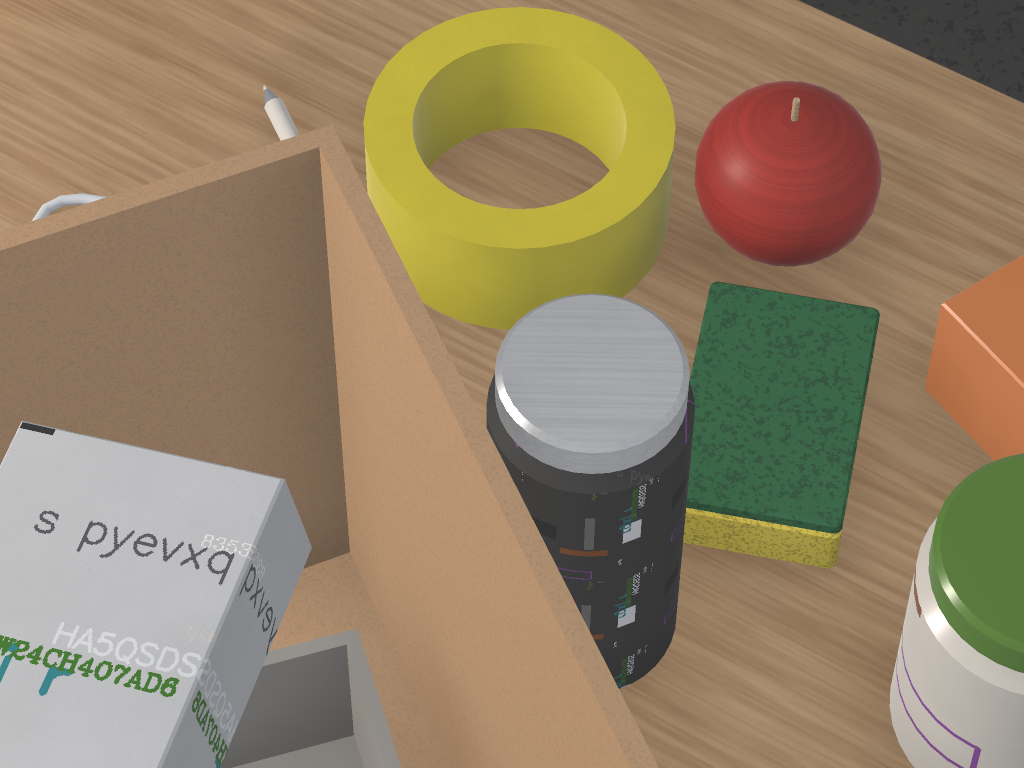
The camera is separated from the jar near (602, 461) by 919 millimetres.
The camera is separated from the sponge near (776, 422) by 1062 millimetres.
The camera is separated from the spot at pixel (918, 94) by 1183 millimetres.
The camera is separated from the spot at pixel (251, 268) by 916 millimetres.
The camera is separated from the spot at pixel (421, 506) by 917 millimetres.
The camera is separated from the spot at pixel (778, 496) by 1045 millimetres.
